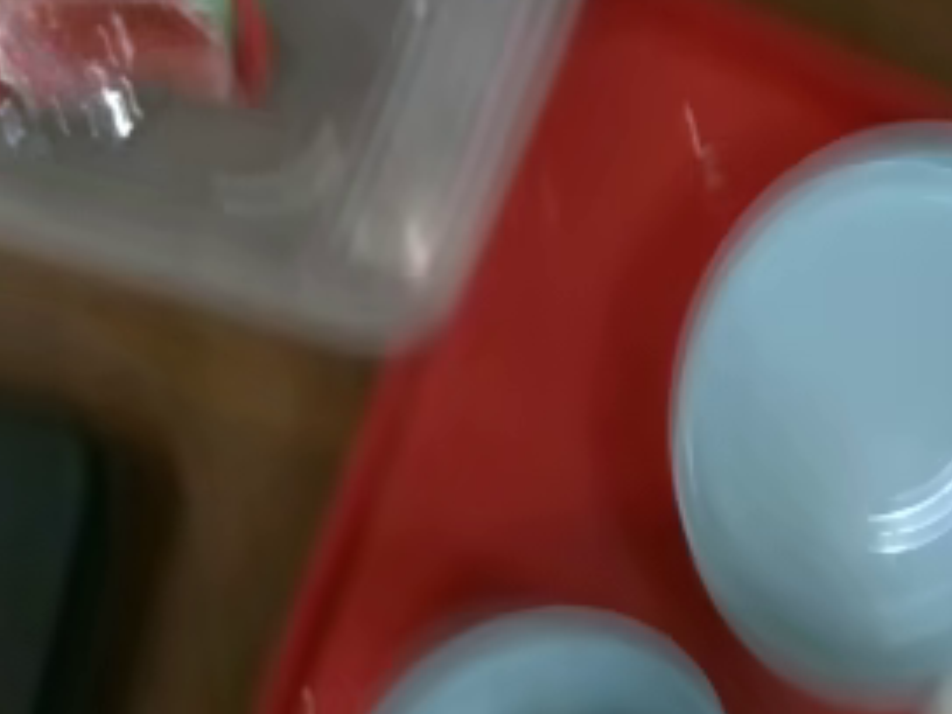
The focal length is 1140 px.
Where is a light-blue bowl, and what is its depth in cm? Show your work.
Pixel: (911, 372)
Opposite edges: (911, 127), (911, 698)
Apparent size = 698 - 127 = 571 px
Real size: about 19.5 cm
Depth = focal length * real size / apparent size = 1140 * 19.5 / 571 = 38.9 cm
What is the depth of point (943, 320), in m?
0.393
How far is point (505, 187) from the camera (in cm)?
34.4
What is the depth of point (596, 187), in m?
0.356
